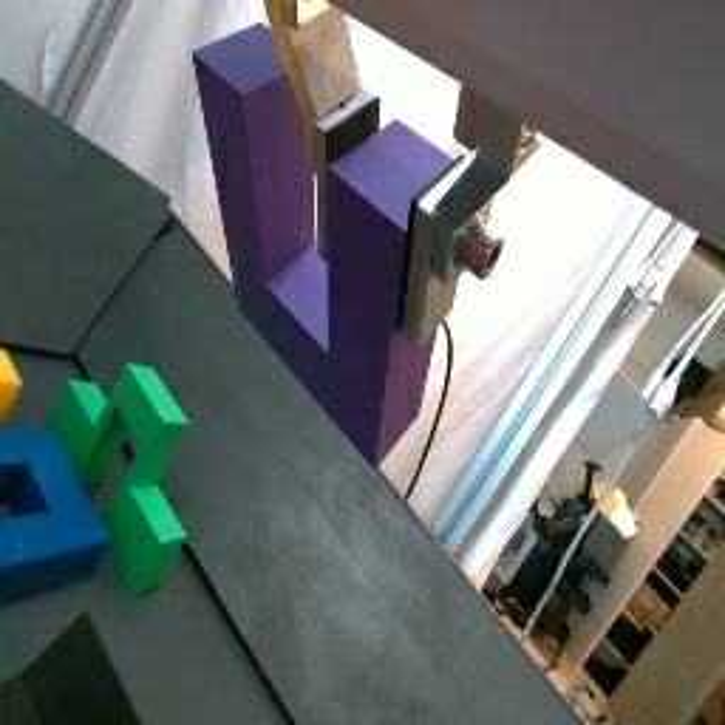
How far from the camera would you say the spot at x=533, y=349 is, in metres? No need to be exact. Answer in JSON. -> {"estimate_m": 0.54}
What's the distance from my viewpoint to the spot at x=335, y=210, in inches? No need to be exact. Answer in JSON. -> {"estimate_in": 5}
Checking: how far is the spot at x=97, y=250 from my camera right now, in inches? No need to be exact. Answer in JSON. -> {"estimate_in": 22}
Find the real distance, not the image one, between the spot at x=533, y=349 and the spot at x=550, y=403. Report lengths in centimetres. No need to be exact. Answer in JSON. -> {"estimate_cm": 5}
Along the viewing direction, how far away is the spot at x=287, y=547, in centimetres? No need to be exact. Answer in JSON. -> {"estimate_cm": 46}
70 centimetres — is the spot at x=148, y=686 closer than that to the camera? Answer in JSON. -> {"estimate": true}
